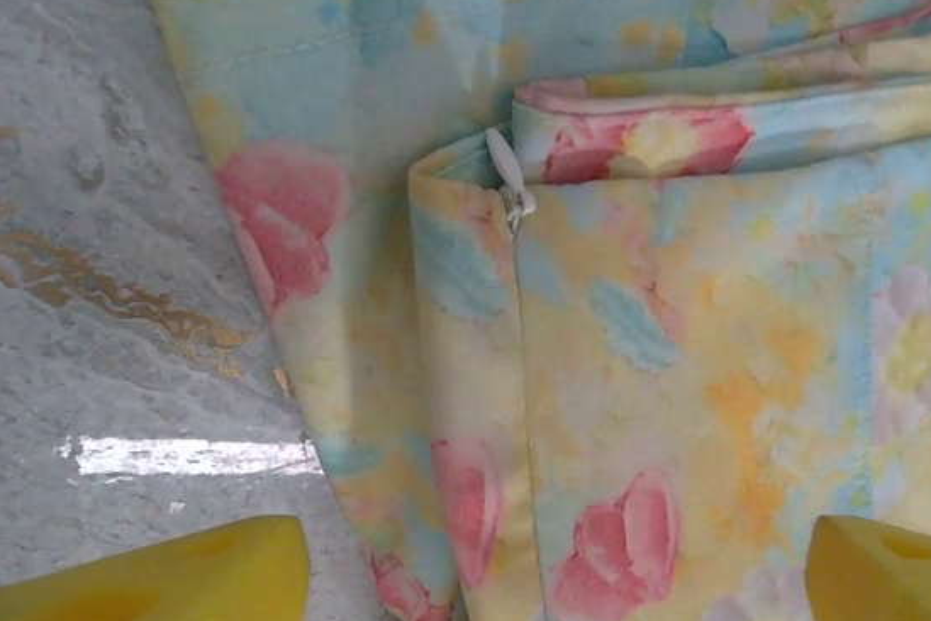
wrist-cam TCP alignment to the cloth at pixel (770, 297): right 2.0 in / up 0.2 in
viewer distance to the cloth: 6.1 in
